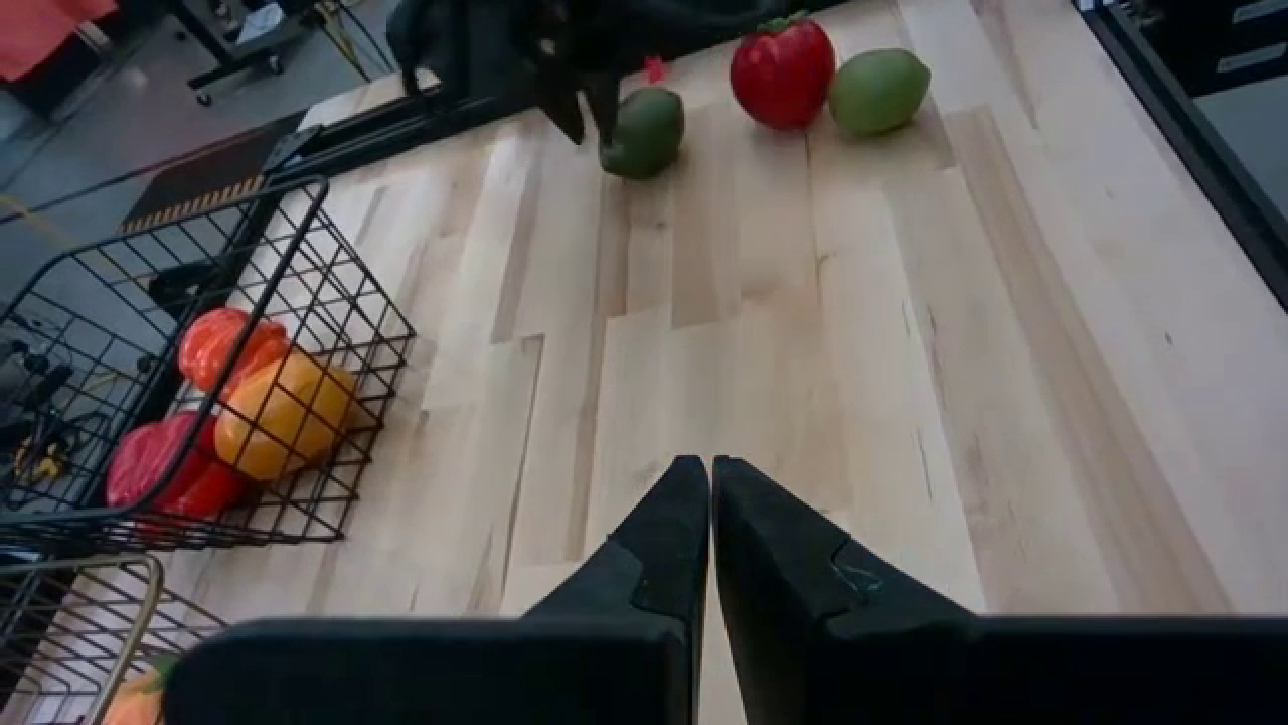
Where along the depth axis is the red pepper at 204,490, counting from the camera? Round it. About 0.40 m from the camera.
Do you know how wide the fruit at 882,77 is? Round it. 0.06 m or so.
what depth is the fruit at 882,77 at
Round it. I'd say 0.39 m.
